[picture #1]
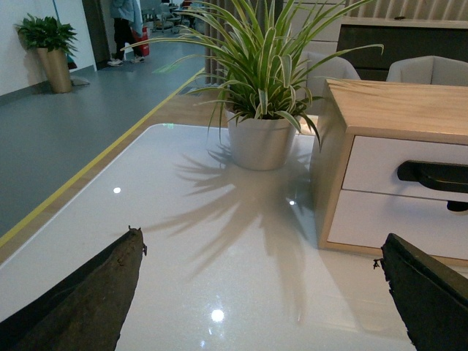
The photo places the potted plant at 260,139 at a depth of 61.6cm.
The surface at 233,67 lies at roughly 57.1cm from the camera.
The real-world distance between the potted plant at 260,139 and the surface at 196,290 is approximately 33.8cm.
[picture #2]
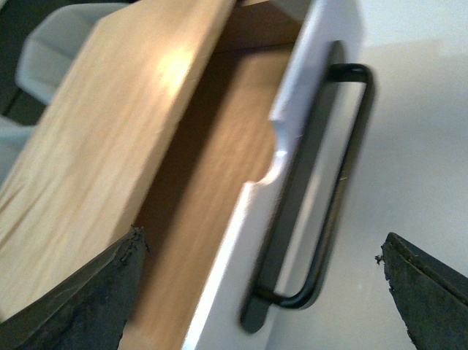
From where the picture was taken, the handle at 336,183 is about 16.8cm away.
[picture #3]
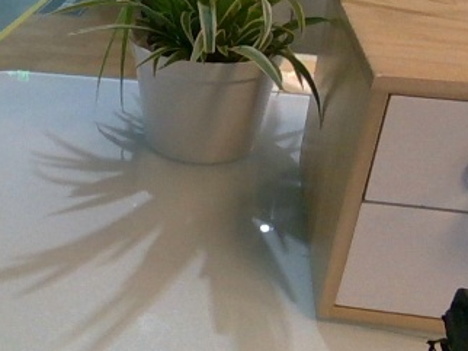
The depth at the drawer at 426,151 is 39.3cm.
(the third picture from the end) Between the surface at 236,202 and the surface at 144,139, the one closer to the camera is the surface at 236,202.
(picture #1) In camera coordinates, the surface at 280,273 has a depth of 42.9cm.
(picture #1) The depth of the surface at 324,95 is 55.8cm.
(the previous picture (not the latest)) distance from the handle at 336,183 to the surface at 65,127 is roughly 31.0cm
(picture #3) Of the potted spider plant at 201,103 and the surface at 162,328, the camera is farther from the potted spider plant at 201,103.
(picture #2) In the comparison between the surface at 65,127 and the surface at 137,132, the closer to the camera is the surface at 137,132.
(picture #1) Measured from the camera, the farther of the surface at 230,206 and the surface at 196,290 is the surface at 230,206.
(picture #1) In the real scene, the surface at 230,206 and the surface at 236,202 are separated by 1.6cm, point to point.
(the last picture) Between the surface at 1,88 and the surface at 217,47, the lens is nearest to the surface at 217,47.
